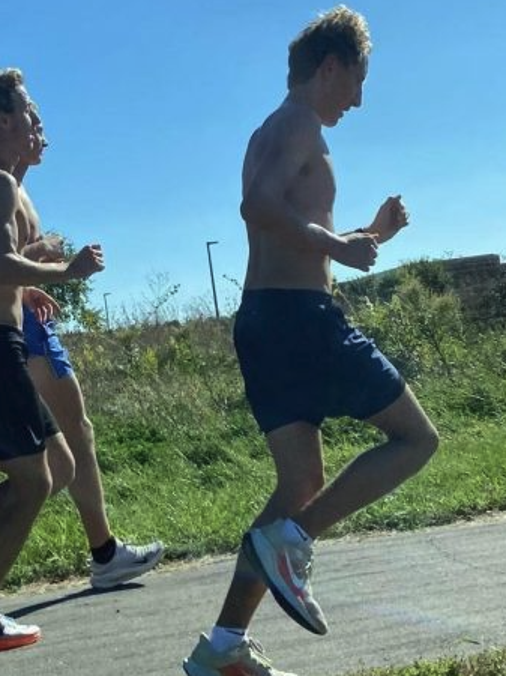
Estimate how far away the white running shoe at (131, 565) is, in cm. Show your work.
Edge pixels: (90, 577), (163, 544)
Physical size parallel to the image plane ≈ 34.2 cm
Size in pixels = √((163 − 90)² + (577 − 544)²) = 80 px
Focal length ≈ 1160 px
Depth = focal length × physical size ÷ size in pixels = 1160 × 34.2 ÷ 80 = 495.9 cm
